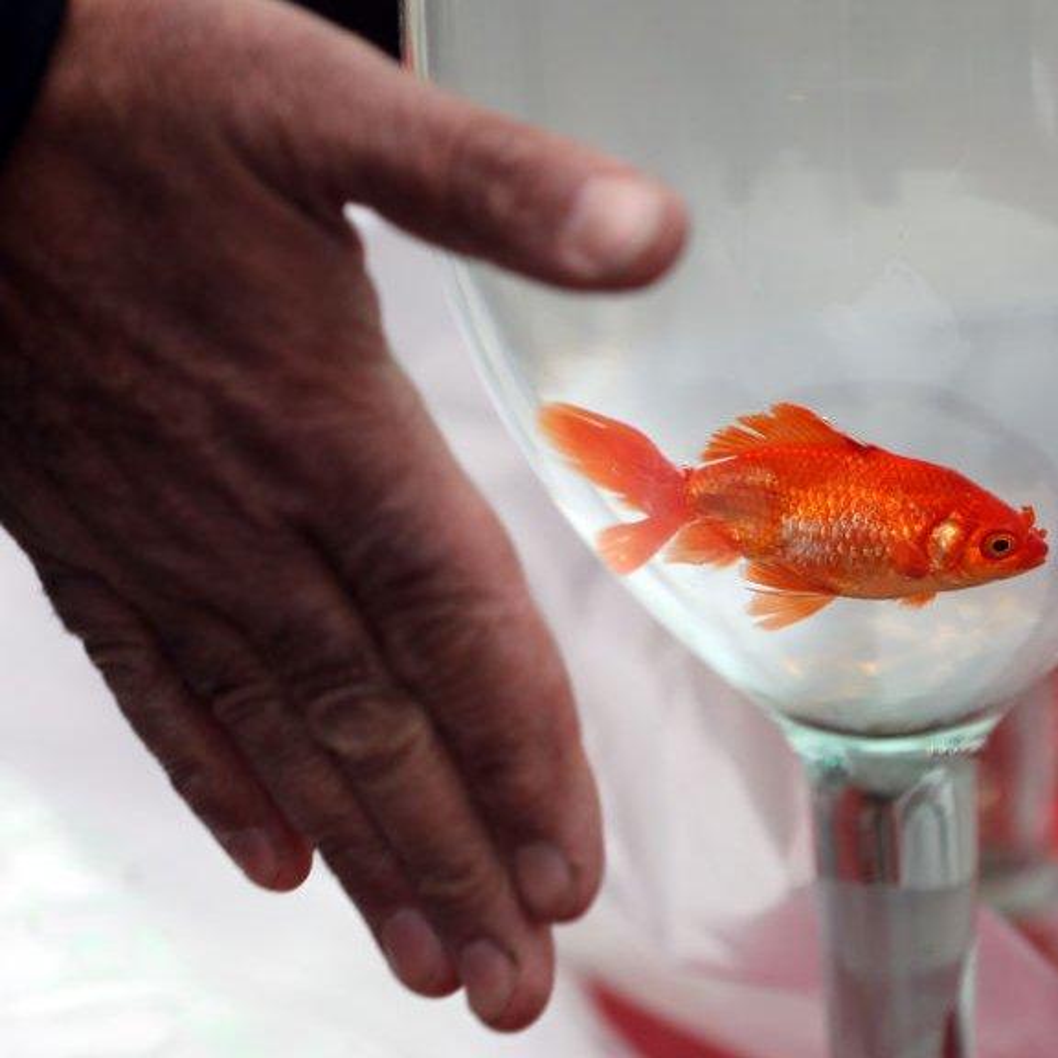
* **the orange fish located at (799, 511) camera distance:** 55.1 cm
* **camera-to-spot at (450, 219) distance:** 49.8 cm
* **the spot at (265, 531) distance from lens:** 59.1 cm
